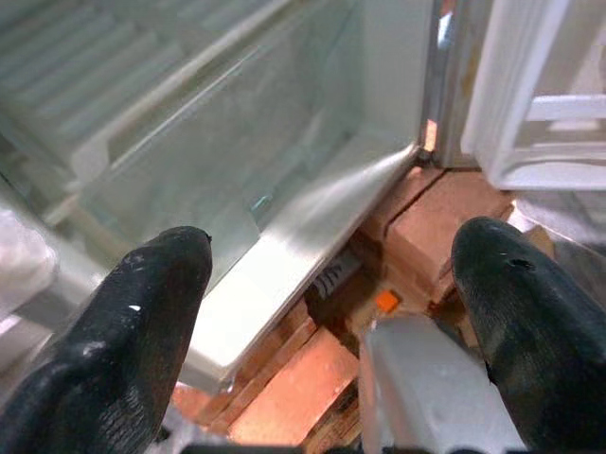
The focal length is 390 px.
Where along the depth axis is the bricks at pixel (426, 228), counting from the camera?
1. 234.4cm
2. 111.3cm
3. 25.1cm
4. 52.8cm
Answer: 4
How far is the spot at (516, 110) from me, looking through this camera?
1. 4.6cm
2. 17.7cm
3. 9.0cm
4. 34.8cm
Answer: 4
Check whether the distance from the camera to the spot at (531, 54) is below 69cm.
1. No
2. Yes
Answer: 2
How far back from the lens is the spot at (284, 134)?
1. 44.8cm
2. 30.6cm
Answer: 1
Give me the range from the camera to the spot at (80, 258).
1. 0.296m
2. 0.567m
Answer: 1
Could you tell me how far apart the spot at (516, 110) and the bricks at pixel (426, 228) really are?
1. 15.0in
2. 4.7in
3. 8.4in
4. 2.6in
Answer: 3
